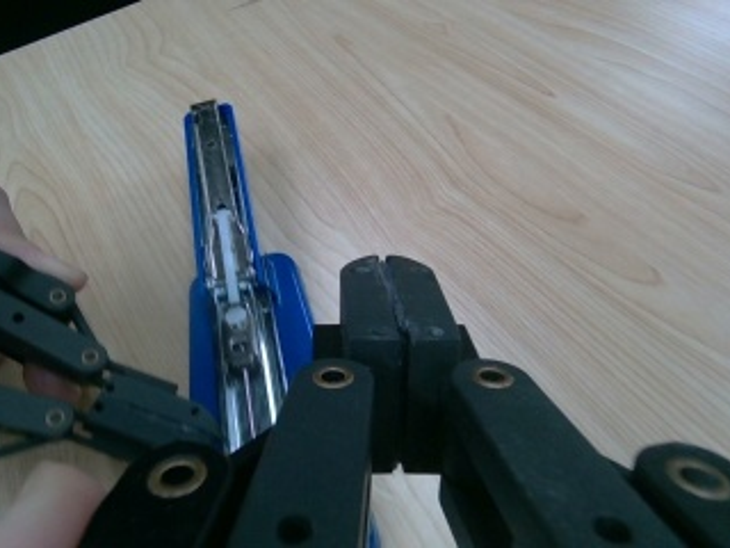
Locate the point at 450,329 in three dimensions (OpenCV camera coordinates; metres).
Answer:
(0.013, 0.009, 0.079)

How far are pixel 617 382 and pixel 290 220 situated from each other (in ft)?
0.517

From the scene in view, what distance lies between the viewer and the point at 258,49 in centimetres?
34.0

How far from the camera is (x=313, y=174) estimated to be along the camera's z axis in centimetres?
26.3

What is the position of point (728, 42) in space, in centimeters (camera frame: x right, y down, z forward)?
(21.5, -13.7, 30.1)

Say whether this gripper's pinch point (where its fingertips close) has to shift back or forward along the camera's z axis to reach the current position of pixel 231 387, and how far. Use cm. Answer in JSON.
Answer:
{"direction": "forward", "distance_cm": 5.6}

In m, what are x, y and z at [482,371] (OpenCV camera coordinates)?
(0.017, 0.014, 0.074)

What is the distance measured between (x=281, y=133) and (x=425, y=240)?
11.4cm

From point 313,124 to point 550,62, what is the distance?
148 mm

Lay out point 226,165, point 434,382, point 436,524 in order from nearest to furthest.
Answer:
1. point 434,382
2. point 436,524
3. point 226,165

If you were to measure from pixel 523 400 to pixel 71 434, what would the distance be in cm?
13.5

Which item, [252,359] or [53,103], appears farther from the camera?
[53,103]

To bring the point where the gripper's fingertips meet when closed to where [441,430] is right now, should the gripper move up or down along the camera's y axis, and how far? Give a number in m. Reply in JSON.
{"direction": "down", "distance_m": 0.018}

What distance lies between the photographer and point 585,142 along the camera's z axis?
0.261 metres

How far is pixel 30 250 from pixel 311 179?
0.461ft

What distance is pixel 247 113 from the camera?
0.983 feet

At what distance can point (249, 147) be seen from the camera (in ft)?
0.921

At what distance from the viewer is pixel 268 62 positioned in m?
0.330

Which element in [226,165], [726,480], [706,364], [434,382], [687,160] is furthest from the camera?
[687,160]

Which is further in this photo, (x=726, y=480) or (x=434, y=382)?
(x=434, y=382)

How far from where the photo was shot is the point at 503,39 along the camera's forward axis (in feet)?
1.056

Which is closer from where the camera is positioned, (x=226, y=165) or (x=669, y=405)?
(x=669, y=405)

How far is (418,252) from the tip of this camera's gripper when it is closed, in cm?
11.9

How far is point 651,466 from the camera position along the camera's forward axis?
58mm

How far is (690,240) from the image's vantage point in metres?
0.221

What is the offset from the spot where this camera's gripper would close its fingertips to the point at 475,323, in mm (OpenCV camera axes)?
(41, 14, 92)

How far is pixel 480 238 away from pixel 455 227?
1.3cm
